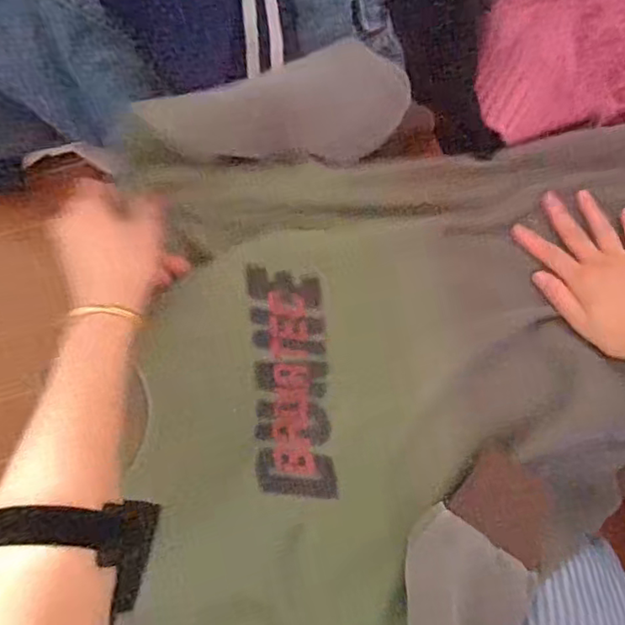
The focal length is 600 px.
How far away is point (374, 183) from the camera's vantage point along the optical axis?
53.6 cm

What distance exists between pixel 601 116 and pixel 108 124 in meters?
0.429

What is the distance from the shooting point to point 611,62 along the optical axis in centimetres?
49.5

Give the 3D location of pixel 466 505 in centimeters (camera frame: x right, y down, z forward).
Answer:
(11.7, 14.5, 42.9)

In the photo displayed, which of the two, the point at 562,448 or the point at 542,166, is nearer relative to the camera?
the point at 562,448

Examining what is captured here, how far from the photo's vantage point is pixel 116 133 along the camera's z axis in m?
0.563

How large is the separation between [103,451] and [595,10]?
1.680 feet

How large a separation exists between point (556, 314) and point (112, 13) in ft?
1.398

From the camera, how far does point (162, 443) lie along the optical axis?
20.21 inches

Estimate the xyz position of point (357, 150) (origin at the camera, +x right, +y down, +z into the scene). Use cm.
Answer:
(4.3, -13.7, 52.3)

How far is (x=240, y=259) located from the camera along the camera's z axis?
0.532 meters

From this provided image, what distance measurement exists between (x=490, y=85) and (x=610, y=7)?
12.0 cm

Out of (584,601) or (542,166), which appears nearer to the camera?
(584,601)

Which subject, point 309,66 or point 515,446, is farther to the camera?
point 309,66

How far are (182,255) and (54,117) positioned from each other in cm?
15.3

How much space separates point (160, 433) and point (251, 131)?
25.8 cm

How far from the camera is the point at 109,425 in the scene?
399mm

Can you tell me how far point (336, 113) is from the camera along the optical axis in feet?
1.680

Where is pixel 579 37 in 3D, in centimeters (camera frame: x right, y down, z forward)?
(23.2, -23.7, 49.7)

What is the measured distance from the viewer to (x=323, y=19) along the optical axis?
49.9cm

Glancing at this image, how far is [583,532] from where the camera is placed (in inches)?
18.53
